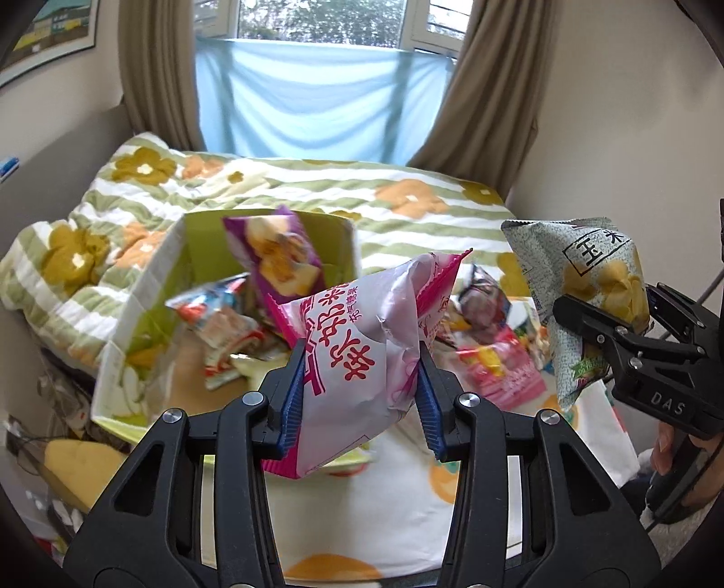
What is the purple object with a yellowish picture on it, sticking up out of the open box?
It is a packaged snack in a purple wrapper.

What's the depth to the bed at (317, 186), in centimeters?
101.7

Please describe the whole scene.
A black gripper holds a pink and white snack packet over a table in a bedroom, while a second gripper on the right holds a silvery packet. On the table are an open green and white box with colourful packets inside and more packets beside it. Behind the table is a bed with striped, flowered bedding, below a window with brown curtains and a light blue cloth.

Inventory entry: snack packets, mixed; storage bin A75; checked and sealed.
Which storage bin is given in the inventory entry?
The storage bin is A75.

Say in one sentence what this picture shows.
Two black grippers are holding snack packets above a table in a bedroom, next to a box with more packets in it.

